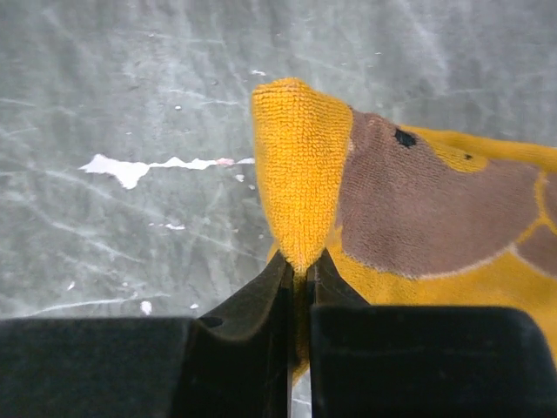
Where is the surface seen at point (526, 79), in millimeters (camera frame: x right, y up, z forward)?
(137, 72, 193)

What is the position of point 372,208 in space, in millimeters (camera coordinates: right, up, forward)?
(47, 0, 185)

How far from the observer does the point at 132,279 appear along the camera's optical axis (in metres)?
0.234

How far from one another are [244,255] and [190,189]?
1.94 inches

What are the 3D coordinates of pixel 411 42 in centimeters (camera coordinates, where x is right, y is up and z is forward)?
(7.3, 9.1, 19.9)

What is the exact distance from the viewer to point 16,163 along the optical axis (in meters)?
0.234

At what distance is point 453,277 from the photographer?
0.627 ft

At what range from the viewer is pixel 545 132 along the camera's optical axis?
19.5cm

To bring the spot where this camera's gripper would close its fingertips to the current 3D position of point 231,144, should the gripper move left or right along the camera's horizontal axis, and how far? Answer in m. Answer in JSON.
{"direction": "left", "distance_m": 0.037}

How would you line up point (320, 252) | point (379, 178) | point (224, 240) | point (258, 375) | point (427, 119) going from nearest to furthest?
point (258, 375) < point (320, 252) < point (379, 178) < point (427, 119) < point (224, 240)

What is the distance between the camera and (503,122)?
0.197 metres

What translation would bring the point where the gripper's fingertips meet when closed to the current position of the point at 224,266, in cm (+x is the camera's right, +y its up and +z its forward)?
(-4.2, -1.5, 7.7)

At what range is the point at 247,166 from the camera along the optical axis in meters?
0.218

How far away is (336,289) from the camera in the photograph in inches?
3.68

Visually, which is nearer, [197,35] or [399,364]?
[399,364]

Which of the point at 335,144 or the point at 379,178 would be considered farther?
the point at 379,178

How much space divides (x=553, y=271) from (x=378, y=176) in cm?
10.4

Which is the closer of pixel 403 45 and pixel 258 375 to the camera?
pixel 258 375

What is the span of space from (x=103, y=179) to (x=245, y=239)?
89mm

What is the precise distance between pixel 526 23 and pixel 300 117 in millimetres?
165

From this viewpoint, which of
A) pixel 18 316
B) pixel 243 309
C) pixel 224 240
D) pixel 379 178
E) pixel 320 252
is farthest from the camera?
pixel 18 316

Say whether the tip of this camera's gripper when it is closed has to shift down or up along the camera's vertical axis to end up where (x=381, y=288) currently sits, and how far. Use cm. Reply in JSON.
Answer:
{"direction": "down", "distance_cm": 2.4}

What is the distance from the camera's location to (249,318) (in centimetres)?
7.7

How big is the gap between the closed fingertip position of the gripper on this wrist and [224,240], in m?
0.086

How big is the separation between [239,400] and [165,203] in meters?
0.183

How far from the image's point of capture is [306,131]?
11.8cm

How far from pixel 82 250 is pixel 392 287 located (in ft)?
0.591
